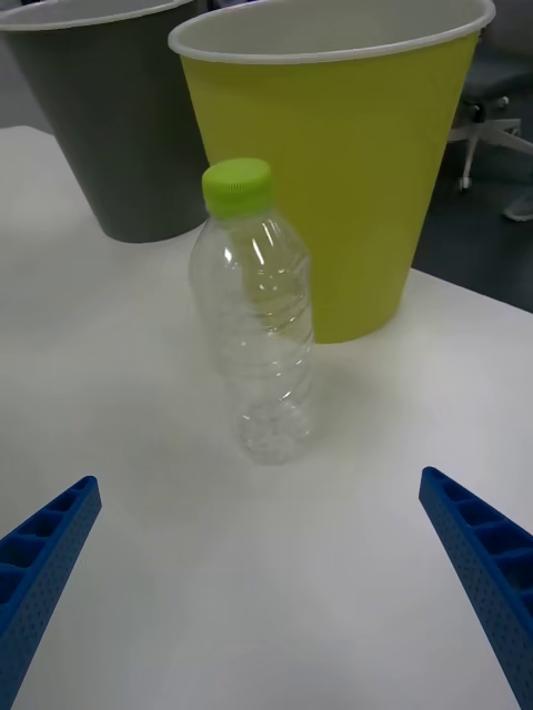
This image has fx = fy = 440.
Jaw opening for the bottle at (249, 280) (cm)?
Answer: 5.9 centimetres
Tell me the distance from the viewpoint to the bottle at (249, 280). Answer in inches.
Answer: 8.1 inches
